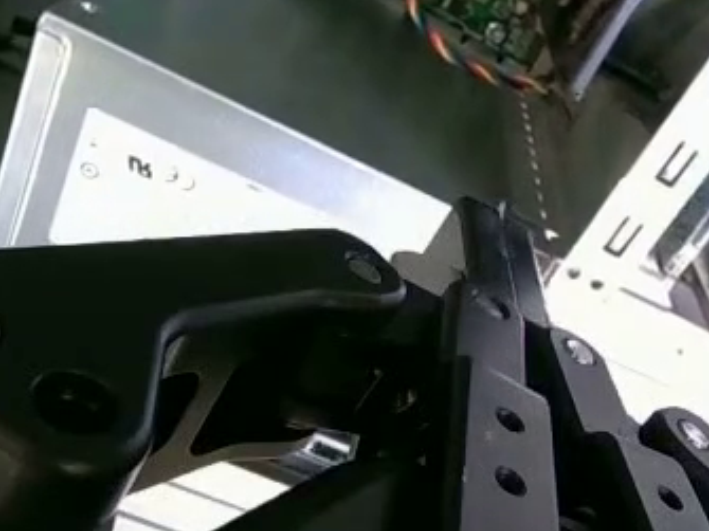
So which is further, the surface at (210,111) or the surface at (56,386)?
the surface at (210,111)

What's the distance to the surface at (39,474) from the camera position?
2.6in

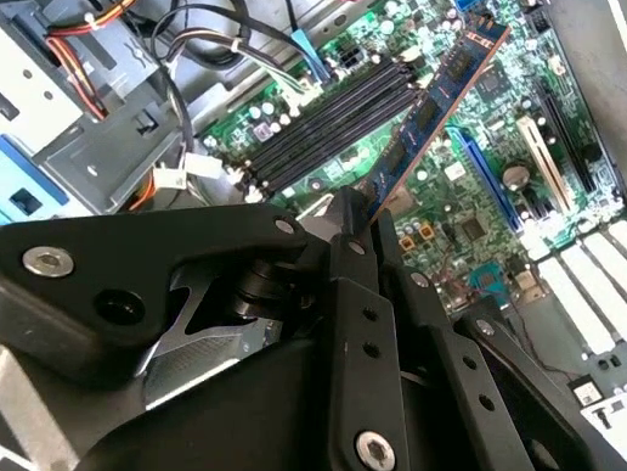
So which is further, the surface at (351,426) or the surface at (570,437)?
the surface at (570,437)

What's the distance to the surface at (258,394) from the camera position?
2.9in

